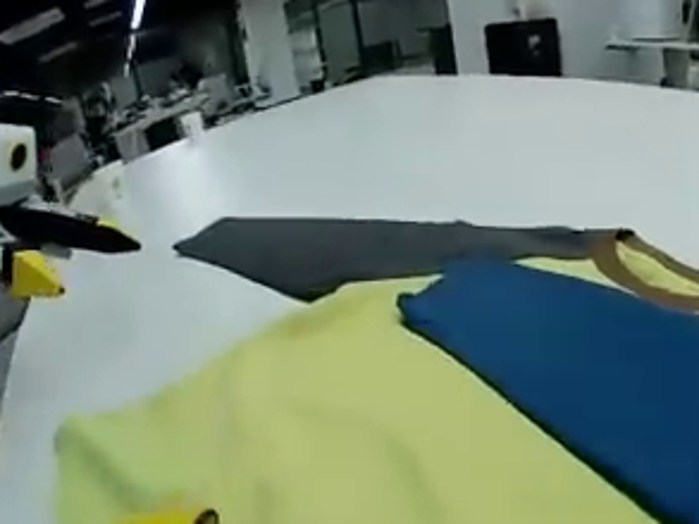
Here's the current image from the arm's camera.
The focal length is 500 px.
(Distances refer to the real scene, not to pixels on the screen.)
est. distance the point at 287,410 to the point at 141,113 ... 5741 mm
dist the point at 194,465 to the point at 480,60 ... 3054 mm
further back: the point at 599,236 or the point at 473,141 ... the point at 473,141
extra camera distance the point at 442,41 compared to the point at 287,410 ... 3041 mm
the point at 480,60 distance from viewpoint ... 2851 mm
